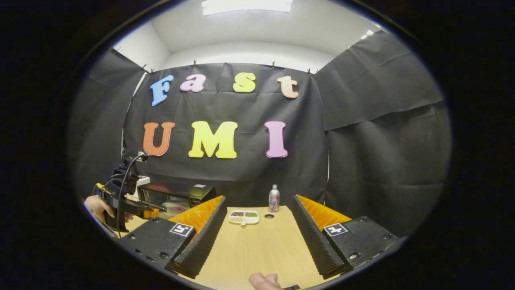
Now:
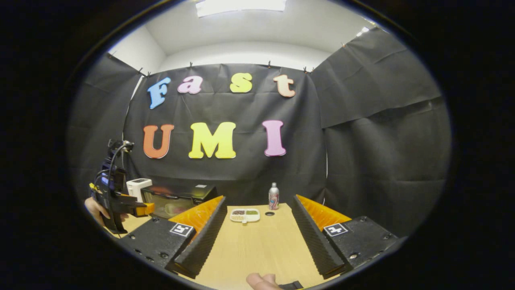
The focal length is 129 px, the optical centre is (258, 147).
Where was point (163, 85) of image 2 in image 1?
[166, 82]
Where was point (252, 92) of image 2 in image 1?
[255, 92]
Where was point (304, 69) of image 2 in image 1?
[308, 71]
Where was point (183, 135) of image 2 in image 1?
[184, 133]
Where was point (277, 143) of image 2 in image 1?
[278, 144]
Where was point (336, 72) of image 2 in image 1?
[340, 74]
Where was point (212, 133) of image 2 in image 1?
[213, 133]
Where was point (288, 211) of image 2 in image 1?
[288, 213]
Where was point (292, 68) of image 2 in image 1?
[296, 69]
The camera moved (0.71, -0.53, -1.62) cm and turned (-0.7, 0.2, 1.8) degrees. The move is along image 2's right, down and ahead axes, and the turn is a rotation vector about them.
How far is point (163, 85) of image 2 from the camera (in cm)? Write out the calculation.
In image 1: (166, 82)
Lens distortion: too large to triangulate
Depth ~ 80.0 cm
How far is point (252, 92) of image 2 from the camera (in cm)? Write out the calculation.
In image 1: (255, 92)
Lens distortion: too large to triangulate
Depth ~ 96.9 cm
